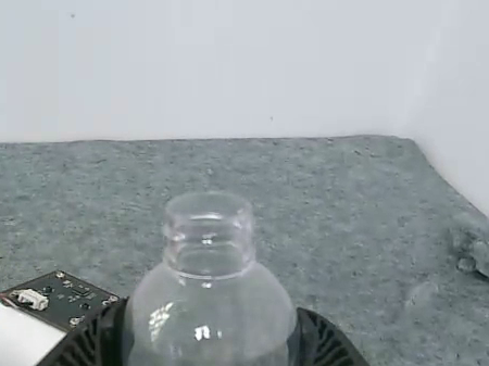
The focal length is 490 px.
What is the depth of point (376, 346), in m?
0.37
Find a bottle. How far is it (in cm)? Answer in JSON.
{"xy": [211, 332], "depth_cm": 11.4}
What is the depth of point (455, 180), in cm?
61.1
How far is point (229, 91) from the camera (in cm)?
56.3
